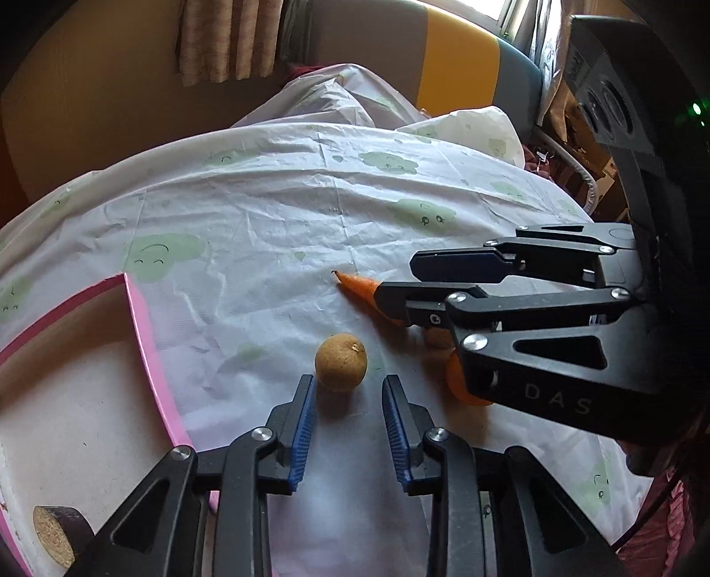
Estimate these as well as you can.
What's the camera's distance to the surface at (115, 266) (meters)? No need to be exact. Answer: 0.14 m
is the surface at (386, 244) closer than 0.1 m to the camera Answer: no
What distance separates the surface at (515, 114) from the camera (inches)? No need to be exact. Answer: 33 in
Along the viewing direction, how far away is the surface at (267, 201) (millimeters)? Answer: 197 mm
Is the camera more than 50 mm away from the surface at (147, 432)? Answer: yes
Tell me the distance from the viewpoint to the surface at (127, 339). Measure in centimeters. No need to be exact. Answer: 12 cm
